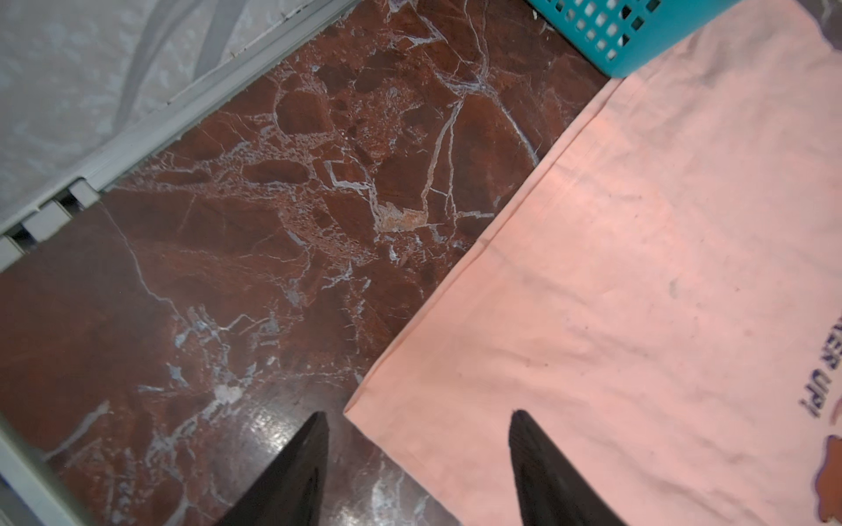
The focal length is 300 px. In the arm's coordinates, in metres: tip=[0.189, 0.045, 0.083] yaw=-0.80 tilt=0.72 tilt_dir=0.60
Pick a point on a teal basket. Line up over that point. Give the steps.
Teal basket: pixel (637, 27)
Going straight down, the gripper lands at: (396, 390)
Offset right in the image ≈ 0.156 m
Offset up in the image ≈ 0.218 m
Image right, in the arm's axes = (cos(yaw), sin(yaw)) = (cos(-0.80), sin(-0.80)) = (0.697, -0.717)
Image up, in the arm's axes = (-sin(yaw), cos(yaw)) = (0.717, 0.697)
Move = offset right × image right + offset up × image up = 0.156 × (0.697, -0.717) + 0.218 × (0.717, 0.697) = (0.265, 0.040) m
Goal = tip + move = (0.189, 0.045) + (0.265, 0.040) = (0.454, 0.085) m
Distance to move = √(0.265² + 0.040²) = 0.268 m
Lined up to begin with (within 0.02 m)? 0.268 ≥ 0.02, so no
